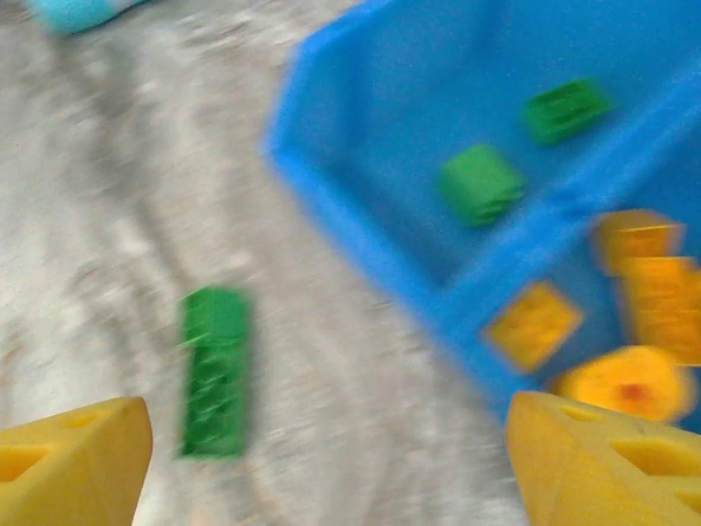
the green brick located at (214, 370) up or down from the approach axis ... down
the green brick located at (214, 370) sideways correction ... left: 6.4 centimeters
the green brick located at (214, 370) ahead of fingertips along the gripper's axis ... 14.1 centimeters
